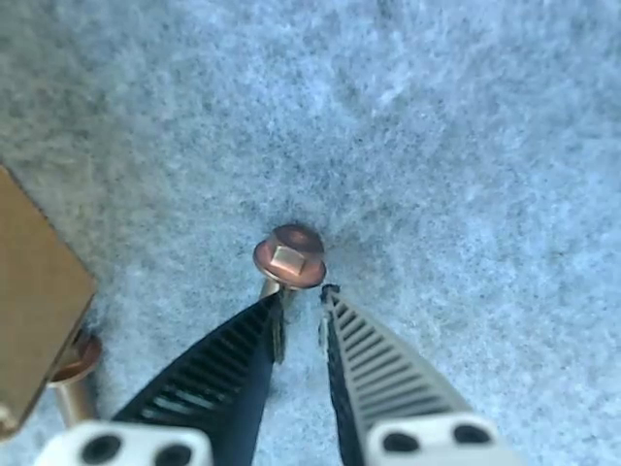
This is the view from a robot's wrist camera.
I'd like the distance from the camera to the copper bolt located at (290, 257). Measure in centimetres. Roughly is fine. The depth of the copper bolt located at (290, 257) is 11 centimeters.
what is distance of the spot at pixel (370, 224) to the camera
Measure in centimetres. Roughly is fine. Relative to the camera, the spot at pixel (370, 224) sits at a depth of 13 centimeters.
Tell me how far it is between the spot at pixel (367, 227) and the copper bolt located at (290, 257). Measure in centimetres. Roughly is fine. The estimated distance from the copper bolt located at (290, 257) to the spot at pixel (367, 227) is 3 centimeters.
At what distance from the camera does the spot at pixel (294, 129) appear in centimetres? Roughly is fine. The spot at pixel (294, 129) lies at roughly 11 centimeters from the camera.
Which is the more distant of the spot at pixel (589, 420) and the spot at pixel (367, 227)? Given the spot at pixel (589, 420) and the spot at pixel (367, 227), the farther one from the lens is the spot at pixel (589, 420).
